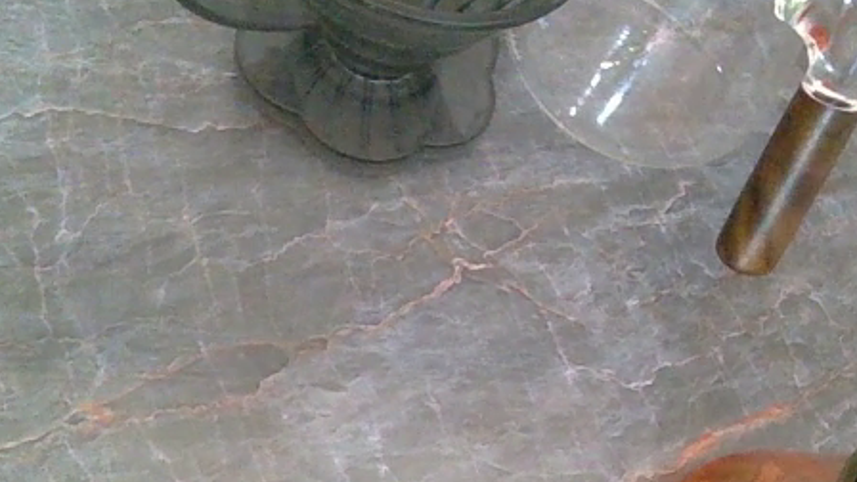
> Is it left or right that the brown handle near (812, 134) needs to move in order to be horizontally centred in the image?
left
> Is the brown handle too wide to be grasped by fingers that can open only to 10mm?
yes
